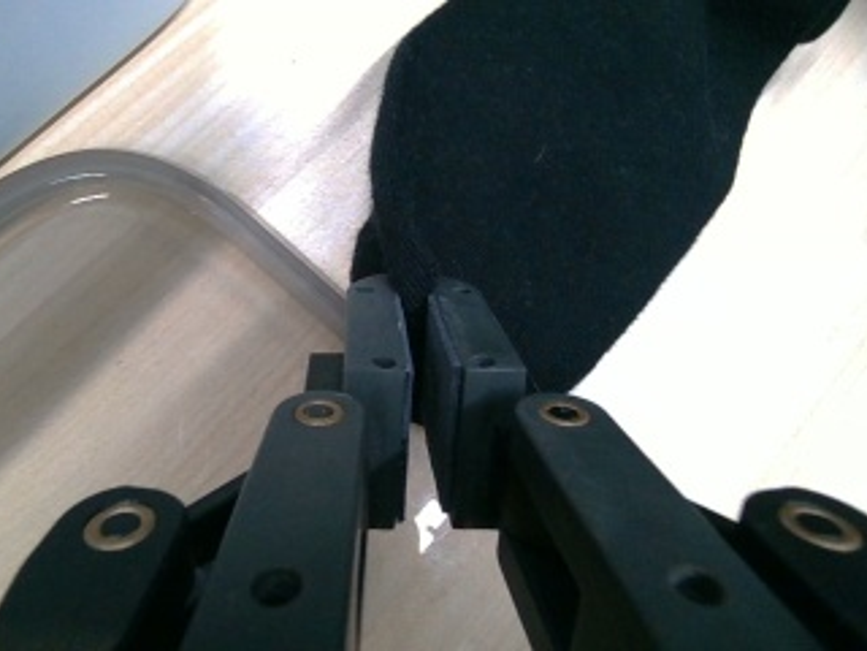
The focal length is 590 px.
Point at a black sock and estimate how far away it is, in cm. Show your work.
Pixel: (564, 104)
Opposite edges: (411, 33), (707, 220)
Size in the image = √((707 − 411)² + (220 − 33)²) = 350 px
Physical size ≈ 8.5 cm
Distance = focal length × physical size / size in the image = 590 × 8.5 / 350 = 14.3 cm
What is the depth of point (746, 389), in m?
0.14
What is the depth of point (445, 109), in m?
0.13
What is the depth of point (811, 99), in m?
0.16
